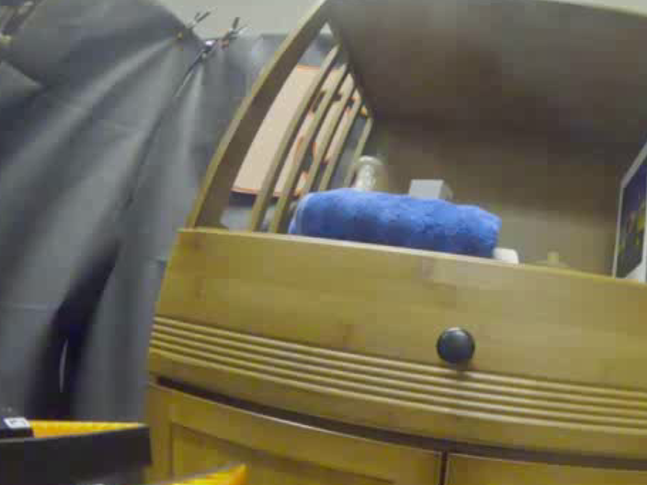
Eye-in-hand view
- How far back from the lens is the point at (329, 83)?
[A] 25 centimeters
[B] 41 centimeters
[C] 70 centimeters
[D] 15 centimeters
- C
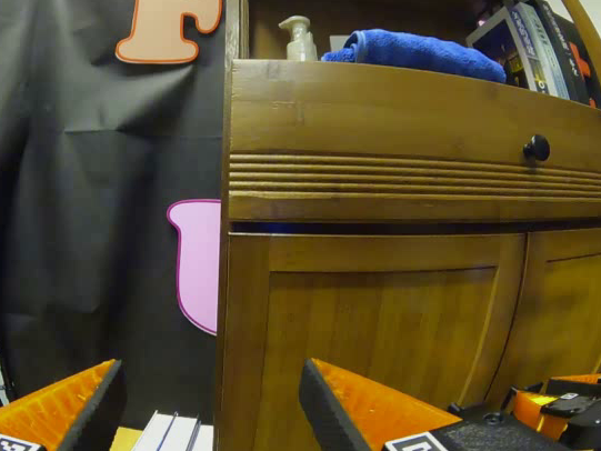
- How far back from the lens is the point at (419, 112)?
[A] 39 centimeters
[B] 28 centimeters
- B
